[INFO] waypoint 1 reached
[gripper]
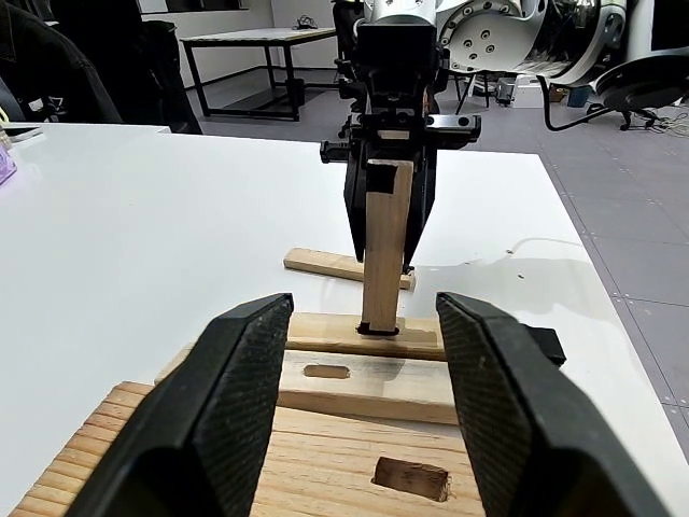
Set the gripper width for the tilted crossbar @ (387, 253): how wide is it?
2.3 cm.
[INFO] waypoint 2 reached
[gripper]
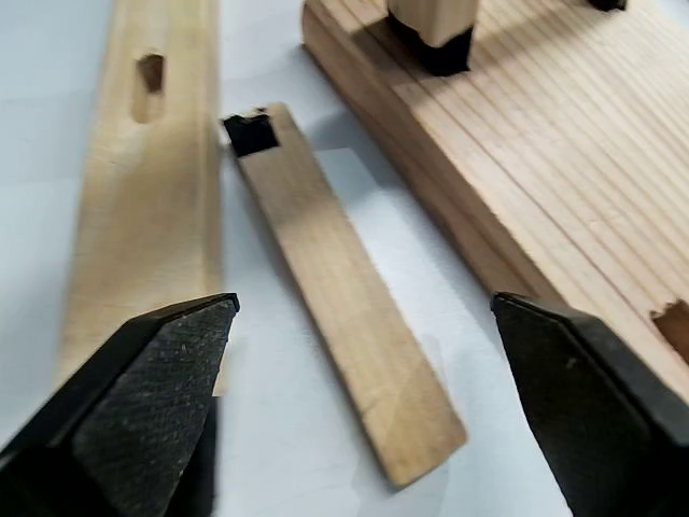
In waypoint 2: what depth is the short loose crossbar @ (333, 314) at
10.9 cm.
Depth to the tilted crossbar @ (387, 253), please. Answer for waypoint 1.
20.0 cm.
